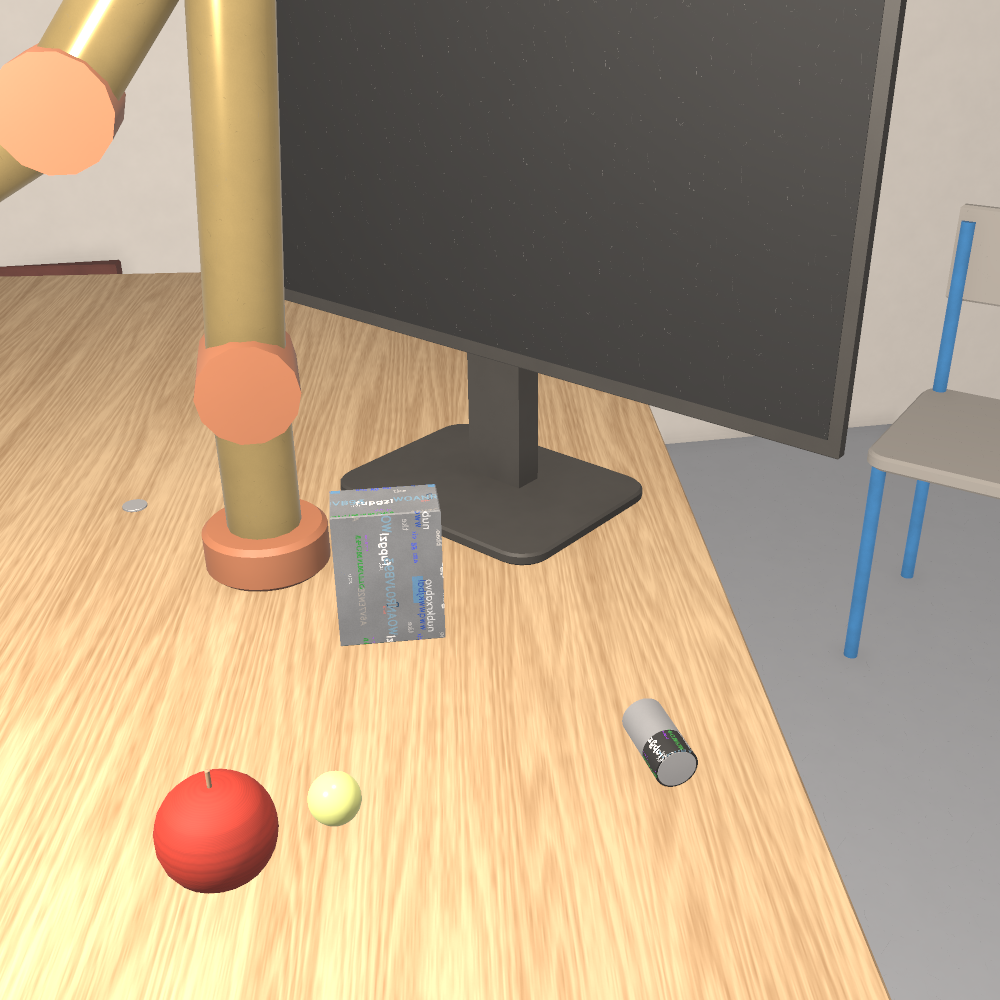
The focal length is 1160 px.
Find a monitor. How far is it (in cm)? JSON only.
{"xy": [589, 220], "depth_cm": 81.2}
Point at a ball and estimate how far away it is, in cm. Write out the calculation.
Location: (334, 798)
Edge pixels: (315, 818), (354, 779)
Span in the image = sqrt((354 - 315)^2 + (818 - 779)^2) = 55 px
True span ≈ 2.8 cm
Depth = focal length * true span / span in the image = 1160 * 2.8 / 55 = 59.1 cm
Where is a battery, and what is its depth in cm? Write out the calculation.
Location: (659, 742)
Edge pixels: (634, 702), (685, 781)
Span in the image = sqrt((685 - 634)^2 + (781 - 702)^2) = 94 px
True span ≈ 5.5 cm
Depth = focal length * true span / span in the image = 1160 * 5.5 / 94 = 67.9 cm
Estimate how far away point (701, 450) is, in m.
3.30
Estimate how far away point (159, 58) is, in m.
2.64
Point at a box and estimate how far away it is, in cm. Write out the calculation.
Location: (387, 564)
Edge pixels: (382, 488), (395, 641)
Span in the image = sqrt((395 - 382)^2 + (641 - 488)^2) = 154 px
True span ≈ 10.6 cm
Depth = focal length * true span / span in the image = 1160 * 10.6 / 154 = 79.8 cm
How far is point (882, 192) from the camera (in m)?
3.11
